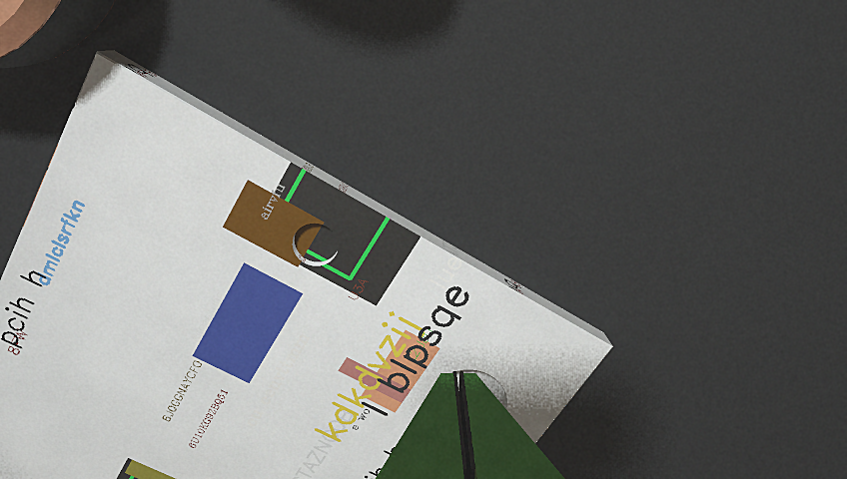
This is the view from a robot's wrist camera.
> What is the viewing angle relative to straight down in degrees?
19
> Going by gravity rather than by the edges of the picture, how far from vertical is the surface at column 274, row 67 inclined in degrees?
90
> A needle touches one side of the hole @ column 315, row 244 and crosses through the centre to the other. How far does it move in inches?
0.6
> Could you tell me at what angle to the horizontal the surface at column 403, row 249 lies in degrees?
0
